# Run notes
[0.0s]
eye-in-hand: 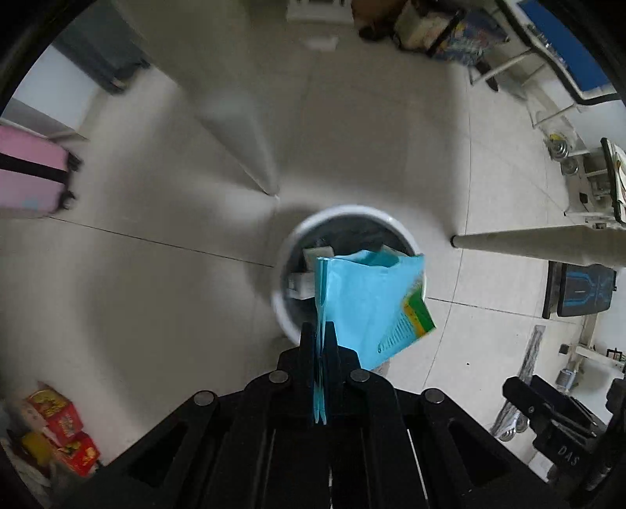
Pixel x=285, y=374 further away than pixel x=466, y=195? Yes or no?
No.
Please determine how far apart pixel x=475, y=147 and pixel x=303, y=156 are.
Around 24.0in.
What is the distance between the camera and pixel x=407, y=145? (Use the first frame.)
Around 23.7in.
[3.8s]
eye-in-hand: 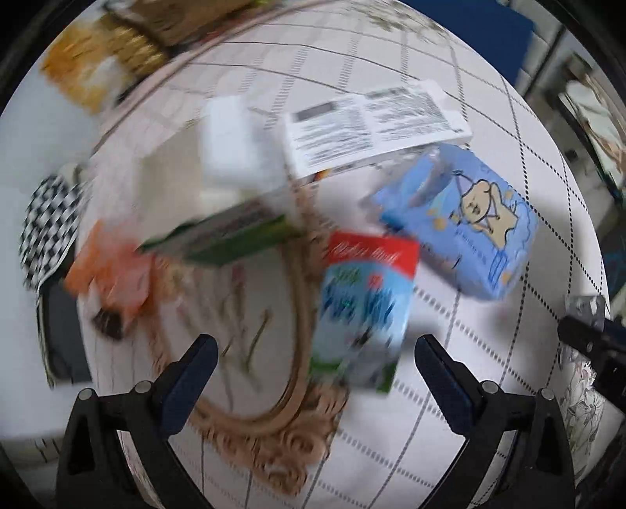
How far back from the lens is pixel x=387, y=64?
Around 6.0in.
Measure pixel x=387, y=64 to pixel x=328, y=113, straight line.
Around 3.4in.
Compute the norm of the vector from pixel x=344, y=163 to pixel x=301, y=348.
Around 4.9in.
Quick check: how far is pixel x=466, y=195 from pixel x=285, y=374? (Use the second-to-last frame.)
Around 31.2in.
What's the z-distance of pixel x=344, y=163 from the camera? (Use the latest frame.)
Around 6.0in.
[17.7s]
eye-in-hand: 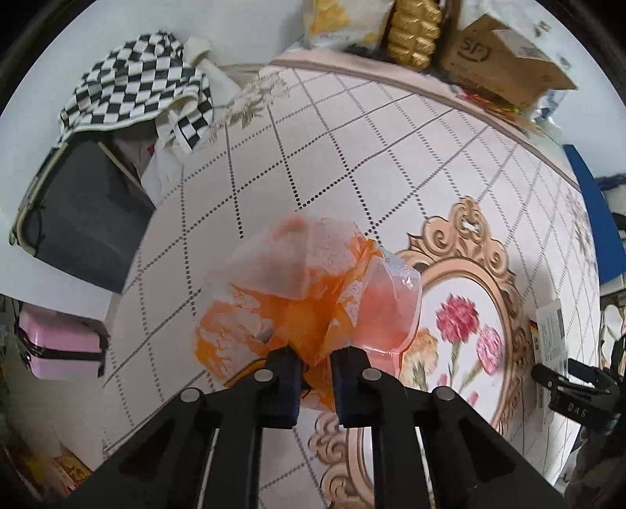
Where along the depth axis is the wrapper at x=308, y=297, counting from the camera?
Around 4.2in.
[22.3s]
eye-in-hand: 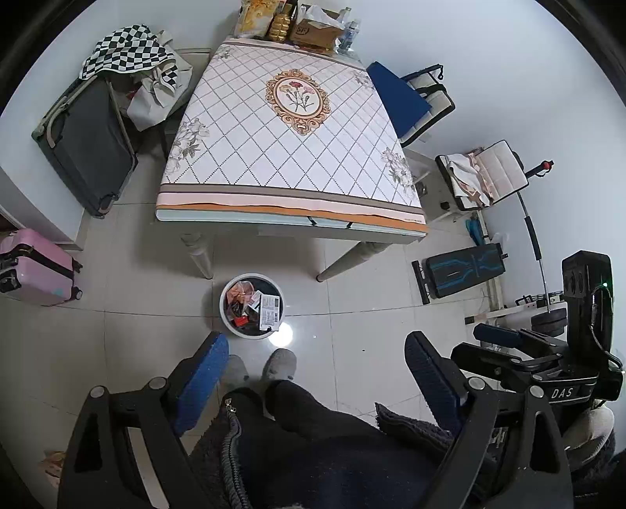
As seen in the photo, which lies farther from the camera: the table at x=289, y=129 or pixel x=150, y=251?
Pixel x=150, y=251.
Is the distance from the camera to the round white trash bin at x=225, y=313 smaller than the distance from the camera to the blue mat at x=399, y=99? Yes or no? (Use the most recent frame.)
Yes.
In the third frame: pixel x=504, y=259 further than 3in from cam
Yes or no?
Yes.
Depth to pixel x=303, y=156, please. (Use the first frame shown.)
Around 22.7in.
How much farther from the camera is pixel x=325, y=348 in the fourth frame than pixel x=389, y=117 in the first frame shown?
22.0in.
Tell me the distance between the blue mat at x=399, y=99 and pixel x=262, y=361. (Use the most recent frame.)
Around 59.4in.
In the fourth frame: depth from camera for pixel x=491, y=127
Around 50.6in.
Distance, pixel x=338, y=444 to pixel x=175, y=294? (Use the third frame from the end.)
Around 6.7in.
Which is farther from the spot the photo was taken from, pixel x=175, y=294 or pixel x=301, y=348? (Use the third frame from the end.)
Pixel x=175, y=294.
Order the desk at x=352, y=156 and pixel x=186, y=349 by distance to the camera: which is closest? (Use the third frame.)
Pixel x=186, y=349.
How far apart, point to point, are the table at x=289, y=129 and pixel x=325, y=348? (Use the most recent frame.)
Around 38.4in.
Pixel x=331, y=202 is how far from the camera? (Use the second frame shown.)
Around 5.9in.
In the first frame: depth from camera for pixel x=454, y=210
Around 25.0in.
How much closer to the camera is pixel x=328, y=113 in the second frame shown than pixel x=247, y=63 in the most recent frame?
16.9in.
